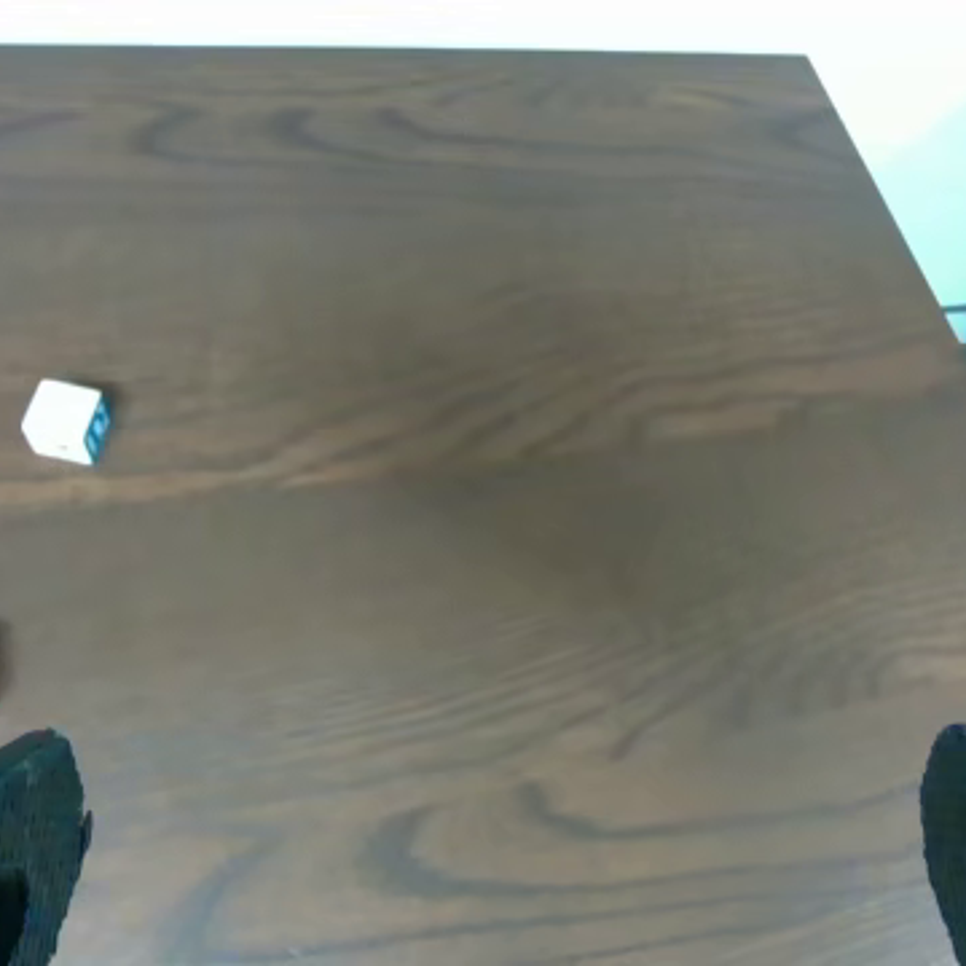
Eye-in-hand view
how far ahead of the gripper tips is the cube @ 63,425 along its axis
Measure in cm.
Depth-wise, along the approach, the cube @ 63,425 lies in front of the fingers by 33.8 cm.

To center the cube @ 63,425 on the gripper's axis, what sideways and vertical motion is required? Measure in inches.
The in-plane displacement from the gripper axis to the cube @ 63,425 amounts to 8.6 in left and 3.4 in down.

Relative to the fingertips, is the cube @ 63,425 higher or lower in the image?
The cube @ 63,425 is higher in the image.

